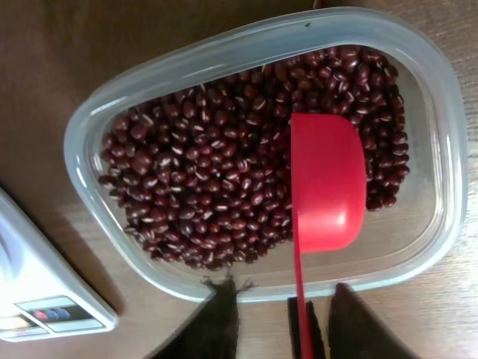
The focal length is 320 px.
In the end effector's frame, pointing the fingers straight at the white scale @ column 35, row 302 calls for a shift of 23 centimeters left and 15 centimeters down.
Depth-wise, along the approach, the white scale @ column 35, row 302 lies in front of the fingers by 14 centimeters.
